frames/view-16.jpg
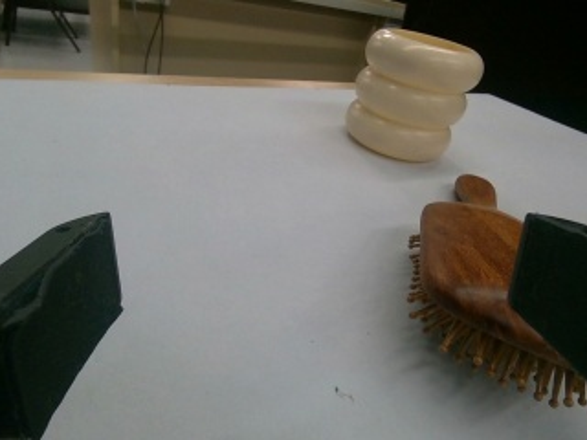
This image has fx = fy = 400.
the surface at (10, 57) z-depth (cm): 235.4
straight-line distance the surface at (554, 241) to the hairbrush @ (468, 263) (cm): 9.3
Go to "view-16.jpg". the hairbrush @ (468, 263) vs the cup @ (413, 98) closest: hairbrush
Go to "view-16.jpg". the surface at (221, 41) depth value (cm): 155.2
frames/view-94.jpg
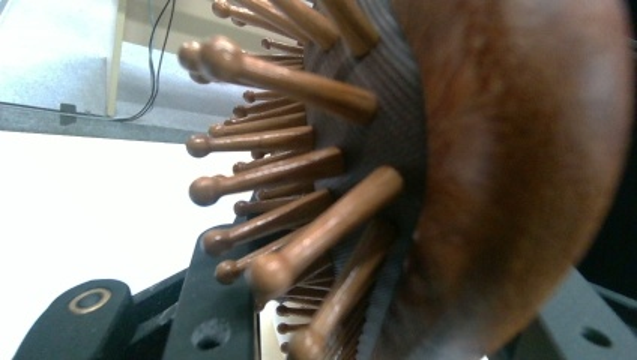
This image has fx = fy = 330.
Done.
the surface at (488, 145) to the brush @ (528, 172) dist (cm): 0.6
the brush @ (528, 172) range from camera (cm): 4.4
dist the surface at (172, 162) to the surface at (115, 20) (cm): 117.0
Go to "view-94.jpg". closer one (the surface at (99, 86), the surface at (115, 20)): surface at (115, 20)
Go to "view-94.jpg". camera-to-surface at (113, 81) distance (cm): 132.9
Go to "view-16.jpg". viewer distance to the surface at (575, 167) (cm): 47.7
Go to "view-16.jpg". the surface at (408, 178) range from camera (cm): 35.0
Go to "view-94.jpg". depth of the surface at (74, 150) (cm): 28.6
